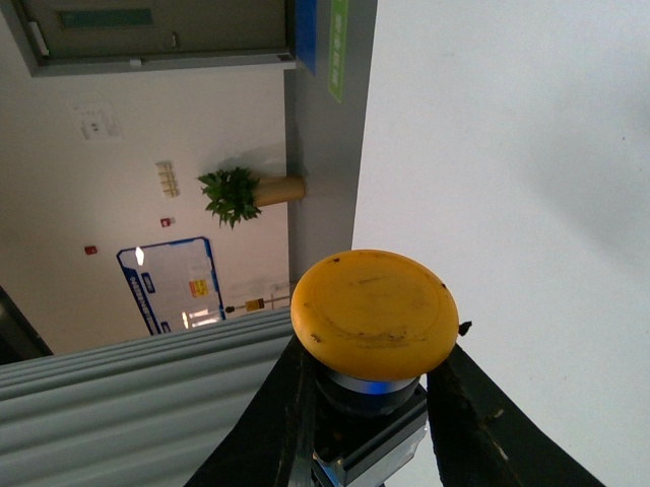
Does the yellow button fit in 10 millimetres of space side to side?
No
How far is the yellow button from me, looking through this camera? Give it in mm. Answer in a sentence.
It's roughly 80 millimetres from the lens.
